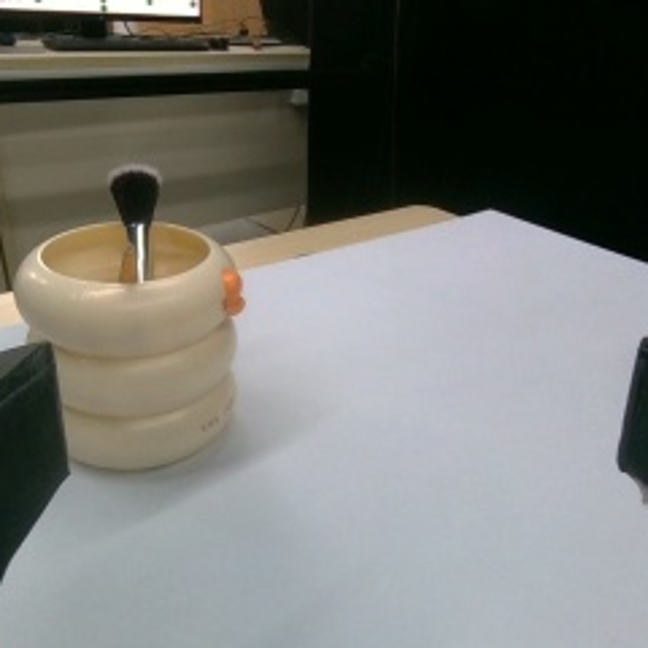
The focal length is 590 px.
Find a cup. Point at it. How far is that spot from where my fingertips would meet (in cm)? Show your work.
Where the fingertips would meet: at (333, 362), depth ~ 11.4 cm
Cup: at (141, 336), depth ~ 24.7 cm
Ahead = object depth - fingertip depth = 24.7 - 11.4 = 13.3 cm
Right of the fingertips ~ -6.9 cm
Down from the fingertips ~ -0.2 cm
Total distance = sqrt(ahead**2 + right**2 + down**2) = sqrt(13.3**2 + (-6.9)**2 + (-0.2)**2) = 15.0 cm
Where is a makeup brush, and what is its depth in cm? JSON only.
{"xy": [133, 179], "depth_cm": 29.5}
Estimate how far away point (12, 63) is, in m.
1.26
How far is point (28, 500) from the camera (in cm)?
7.9
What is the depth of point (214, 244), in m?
0.29
